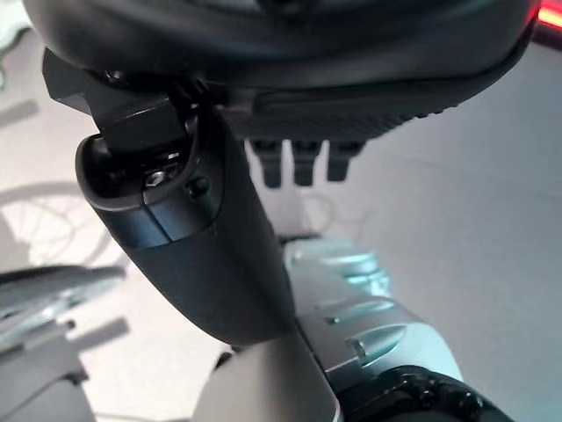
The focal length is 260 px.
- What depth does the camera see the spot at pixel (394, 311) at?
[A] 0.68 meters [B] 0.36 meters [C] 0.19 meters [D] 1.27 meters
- C
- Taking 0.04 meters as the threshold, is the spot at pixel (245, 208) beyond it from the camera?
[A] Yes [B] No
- A
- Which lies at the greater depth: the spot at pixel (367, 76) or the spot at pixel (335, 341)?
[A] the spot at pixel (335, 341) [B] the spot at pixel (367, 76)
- A
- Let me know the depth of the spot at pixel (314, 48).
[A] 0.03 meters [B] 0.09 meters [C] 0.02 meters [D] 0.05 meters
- D
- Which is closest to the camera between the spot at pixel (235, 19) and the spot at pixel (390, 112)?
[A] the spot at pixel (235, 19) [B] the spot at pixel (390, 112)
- A
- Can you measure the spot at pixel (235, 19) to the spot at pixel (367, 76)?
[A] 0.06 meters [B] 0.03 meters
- B
